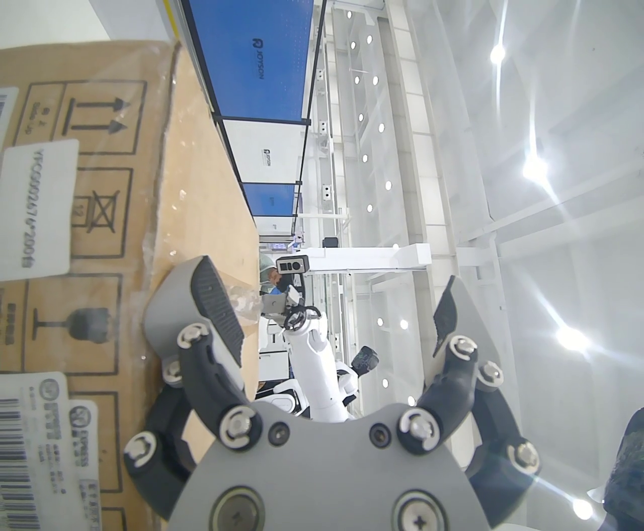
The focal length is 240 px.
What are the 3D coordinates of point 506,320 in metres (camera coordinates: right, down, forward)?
(2.527, 0.786, 3.333)

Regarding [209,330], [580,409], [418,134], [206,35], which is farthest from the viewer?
[418,134]

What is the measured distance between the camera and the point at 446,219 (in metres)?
4.502

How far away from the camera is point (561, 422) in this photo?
2.605m

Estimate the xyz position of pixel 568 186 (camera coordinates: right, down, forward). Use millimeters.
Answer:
(2784, -914, 2603)

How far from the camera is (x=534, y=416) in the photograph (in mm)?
2925

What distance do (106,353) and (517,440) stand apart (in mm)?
129

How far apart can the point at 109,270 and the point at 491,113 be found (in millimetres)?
4799

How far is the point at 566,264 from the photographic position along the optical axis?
266.2 cm

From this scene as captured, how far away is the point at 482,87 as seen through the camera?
3.550 m

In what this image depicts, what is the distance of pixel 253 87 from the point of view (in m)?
2.285

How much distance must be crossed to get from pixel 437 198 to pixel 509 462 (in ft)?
16.724

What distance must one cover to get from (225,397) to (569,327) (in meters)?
3.853

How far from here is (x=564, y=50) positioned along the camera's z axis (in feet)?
7.835

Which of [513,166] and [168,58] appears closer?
[168,58]

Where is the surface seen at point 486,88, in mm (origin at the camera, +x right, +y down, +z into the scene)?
(2414, -2715, 3478)

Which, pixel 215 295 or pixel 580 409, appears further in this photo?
pixel 580 409

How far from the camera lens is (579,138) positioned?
2428mm

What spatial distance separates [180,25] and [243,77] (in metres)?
0.598

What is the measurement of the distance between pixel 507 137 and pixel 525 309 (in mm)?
2417

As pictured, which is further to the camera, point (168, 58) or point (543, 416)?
point (543, 416)

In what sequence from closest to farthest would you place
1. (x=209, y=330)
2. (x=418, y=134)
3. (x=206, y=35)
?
(x=209, y=330) → (x=206, y=35) → (x=418, y=134)

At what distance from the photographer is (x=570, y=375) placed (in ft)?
8.415
